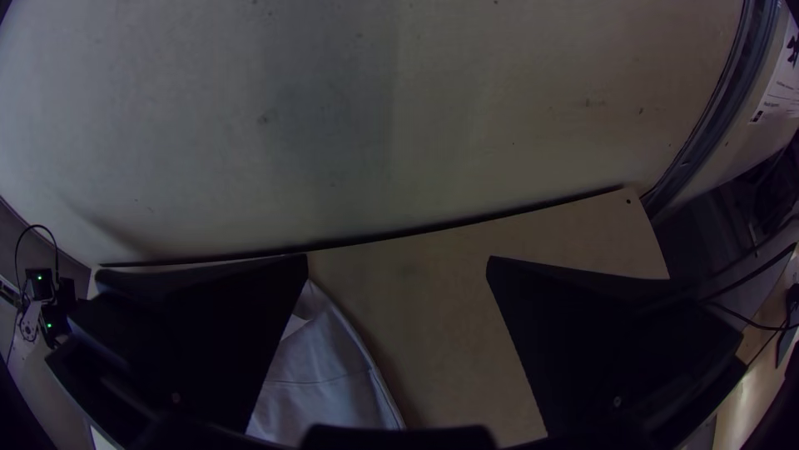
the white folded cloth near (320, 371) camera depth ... 9.8 inches
